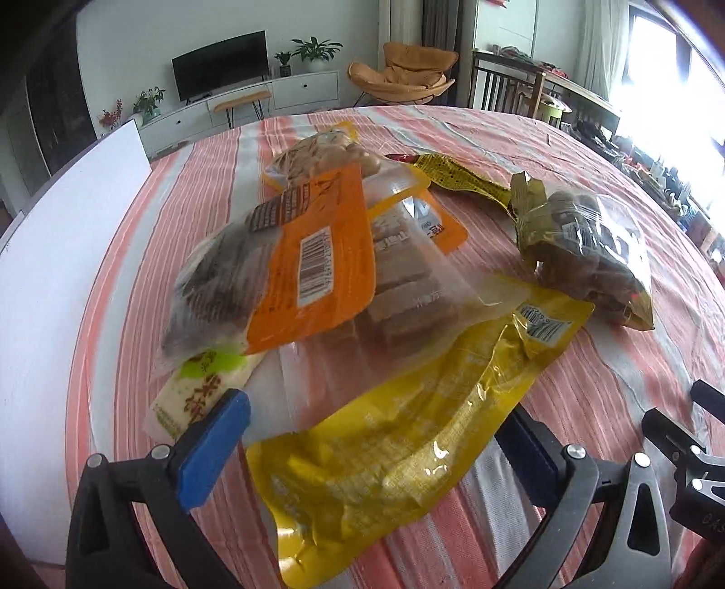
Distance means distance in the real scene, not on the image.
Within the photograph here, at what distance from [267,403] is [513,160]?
34.1 centimetres

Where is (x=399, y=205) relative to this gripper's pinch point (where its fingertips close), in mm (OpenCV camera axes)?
(18, -91, 11)

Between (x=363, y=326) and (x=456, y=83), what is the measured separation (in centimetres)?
261.5

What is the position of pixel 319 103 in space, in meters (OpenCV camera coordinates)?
(-0.425, -1.896, 2.000)

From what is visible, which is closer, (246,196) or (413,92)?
(246,196)

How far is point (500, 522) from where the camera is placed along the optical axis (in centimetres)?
7.6

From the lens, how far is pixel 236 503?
0.271 ft

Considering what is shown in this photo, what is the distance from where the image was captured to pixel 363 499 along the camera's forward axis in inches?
2.79

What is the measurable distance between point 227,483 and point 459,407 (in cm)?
9.6

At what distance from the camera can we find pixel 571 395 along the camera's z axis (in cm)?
10.6

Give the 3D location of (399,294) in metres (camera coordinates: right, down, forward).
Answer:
(0.015, -0.007, 0.123)

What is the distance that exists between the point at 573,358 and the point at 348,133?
0.22m

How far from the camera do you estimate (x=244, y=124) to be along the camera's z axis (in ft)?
6.24

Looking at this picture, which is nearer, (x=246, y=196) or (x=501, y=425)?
(x=501, y=425)

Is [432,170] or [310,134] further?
[310,134]

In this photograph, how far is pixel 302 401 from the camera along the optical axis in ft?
0.36

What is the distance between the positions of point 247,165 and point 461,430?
301mm

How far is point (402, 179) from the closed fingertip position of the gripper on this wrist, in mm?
105

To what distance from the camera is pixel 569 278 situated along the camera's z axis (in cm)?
10.9

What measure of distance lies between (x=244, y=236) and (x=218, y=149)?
298 mm

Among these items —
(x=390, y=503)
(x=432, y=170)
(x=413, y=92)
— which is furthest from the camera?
(x=413, y=92)

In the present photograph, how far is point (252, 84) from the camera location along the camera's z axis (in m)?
1.68

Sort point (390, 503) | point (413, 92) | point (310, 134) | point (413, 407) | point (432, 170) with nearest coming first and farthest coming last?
1. point (390, 503)
2. point (413, 407)
3. point (432, 170)
4. point (310, 134)
5. point (413, 92)

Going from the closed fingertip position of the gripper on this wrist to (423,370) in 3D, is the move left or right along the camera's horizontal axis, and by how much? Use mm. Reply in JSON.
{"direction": "right", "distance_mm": 22}

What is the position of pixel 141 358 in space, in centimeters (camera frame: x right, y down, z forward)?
(-12.9, 2.7, 11.9)

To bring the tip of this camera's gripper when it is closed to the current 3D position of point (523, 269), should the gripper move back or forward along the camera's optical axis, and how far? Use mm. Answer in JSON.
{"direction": "forward", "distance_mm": 24}

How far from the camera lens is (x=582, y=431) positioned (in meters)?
0.09
